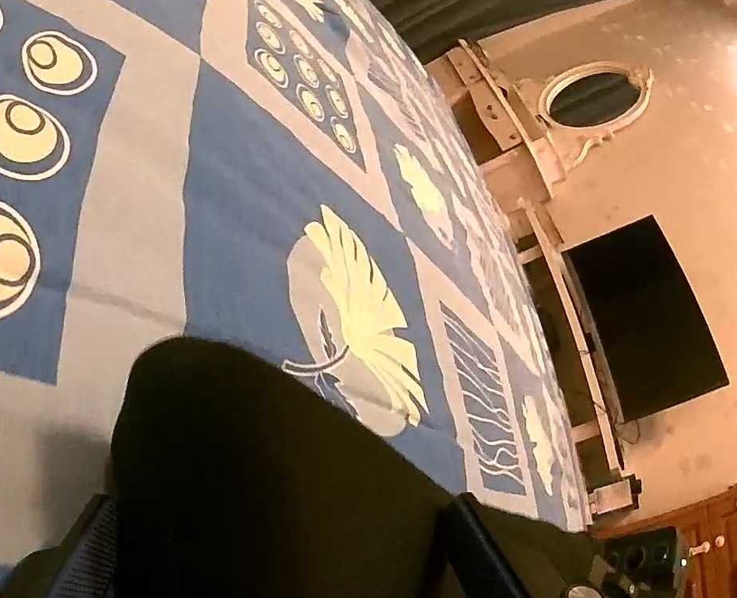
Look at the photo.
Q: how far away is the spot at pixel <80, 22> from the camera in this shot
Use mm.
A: 167 mm from the camera.
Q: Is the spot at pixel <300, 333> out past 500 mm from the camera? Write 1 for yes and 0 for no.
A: 0
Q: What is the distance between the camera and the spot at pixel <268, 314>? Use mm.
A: Somewhere near 198 mm.
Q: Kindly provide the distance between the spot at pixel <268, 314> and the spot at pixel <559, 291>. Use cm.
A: I'd say 195.5 cm.
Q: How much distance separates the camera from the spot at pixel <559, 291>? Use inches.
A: It's 76.9 in away.
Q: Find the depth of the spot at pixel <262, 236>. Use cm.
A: Maybe 22.1 cm.
